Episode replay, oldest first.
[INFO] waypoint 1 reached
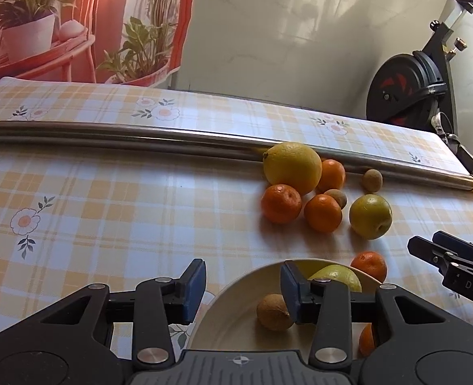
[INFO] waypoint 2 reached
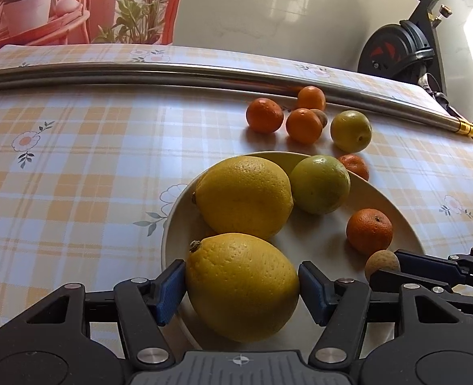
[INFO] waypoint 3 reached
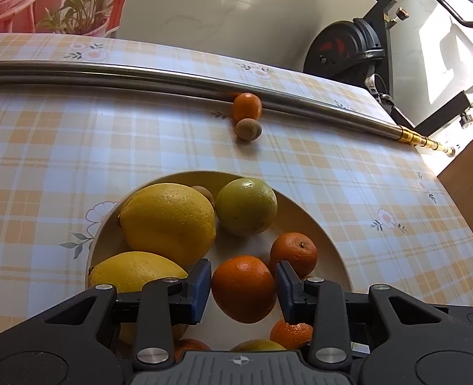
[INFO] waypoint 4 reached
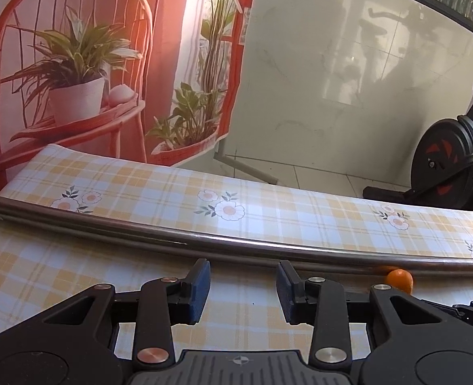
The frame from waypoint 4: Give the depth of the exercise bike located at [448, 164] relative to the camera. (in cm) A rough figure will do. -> 105
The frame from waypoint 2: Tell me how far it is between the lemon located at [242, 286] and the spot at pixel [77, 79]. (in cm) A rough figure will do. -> 32
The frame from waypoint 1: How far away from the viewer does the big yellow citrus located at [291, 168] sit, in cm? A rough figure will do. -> 29
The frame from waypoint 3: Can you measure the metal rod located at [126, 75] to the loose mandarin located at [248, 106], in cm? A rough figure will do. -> 14
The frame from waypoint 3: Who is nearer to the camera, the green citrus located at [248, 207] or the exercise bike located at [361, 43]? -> green citrus
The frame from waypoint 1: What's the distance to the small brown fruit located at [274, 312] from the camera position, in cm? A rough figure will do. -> 19
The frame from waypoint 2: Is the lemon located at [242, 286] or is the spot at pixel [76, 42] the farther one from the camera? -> spot at pixel [76, 42]
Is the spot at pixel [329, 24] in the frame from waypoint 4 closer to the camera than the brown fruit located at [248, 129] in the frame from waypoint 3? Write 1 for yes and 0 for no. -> 0
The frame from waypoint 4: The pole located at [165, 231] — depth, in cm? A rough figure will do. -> 30
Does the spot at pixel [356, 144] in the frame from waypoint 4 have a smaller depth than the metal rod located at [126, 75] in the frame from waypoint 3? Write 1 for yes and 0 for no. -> 0
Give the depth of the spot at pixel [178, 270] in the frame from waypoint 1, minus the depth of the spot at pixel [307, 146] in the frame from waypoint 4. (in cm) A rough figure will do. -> -120
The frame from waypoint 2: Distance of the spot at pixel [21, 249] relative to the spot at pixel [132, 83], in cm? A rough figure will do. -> 23
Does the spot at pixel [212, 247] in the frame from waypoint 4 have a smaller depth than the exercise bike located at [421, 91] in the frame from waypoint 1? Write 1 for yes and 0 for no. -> 1
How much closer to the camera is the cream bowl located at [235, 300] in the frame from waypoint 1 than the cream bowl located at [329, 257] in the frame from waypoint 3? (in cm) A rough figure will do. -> 4
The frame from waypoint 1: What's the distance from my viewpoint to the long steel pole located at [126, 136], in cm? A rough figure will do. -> 30
